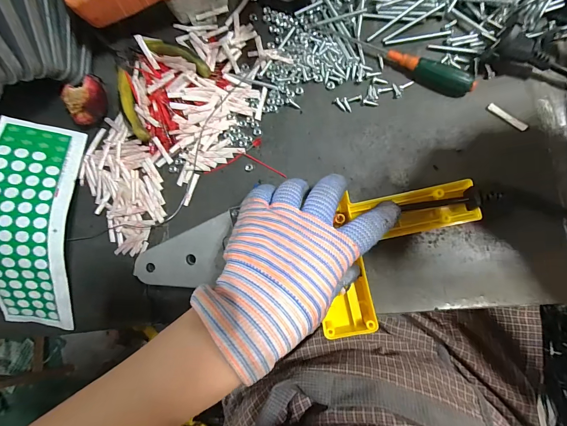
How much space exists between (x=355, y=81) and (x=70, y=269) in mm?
339

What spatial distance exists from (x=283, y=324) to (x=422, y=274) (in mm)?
147

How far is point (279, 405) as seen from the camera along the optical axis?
0.315 metres

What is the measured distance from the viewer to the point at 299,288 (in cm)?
17.9

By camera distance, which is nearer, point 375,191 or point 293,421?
point 375,191

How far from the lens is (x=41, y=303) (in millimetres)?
301

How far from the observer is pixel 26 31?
0.859 ft

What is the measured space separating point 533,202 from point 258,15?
0.983 feet

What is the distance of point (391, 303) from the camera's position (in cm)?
26.3

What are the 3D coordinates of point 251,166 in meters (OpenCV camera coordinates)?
(-0.031, -0.045, 0.285)

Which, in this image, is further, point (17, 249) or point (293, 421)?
point (293, 421)

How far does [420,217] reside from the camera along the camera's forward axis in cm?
25.1

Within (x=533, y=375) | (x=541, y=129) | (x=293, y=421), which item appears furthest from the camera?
(x=533, y=375)

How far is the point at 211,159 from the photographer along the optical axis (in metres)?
0.290

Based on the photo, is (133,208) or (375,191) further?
(133,208)

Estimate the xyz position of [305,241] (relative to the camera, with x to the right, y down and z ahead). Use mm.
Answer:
(14, 18, 190)

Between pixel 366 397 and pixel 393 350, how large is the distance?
108 millimetres

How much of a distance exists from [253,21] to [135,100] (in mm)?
142

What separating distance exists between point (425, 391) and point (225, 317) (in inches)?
9.81

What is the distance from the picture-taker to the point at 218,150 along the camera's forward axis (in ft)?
0.951

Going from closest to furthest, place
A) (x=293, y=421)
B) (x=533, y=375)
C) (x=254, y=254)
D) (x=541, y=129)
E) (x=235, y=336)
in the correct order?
(x=235, y=336), (x=254, y=254), (x=541, y=129), (x=293, y=421), (x=533, y=375)

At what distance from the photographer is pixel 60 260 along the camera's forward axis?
0.278 meters

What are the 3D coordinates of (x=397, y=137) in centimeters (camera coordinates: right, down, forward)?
(10.2, -6.8, 26.7)
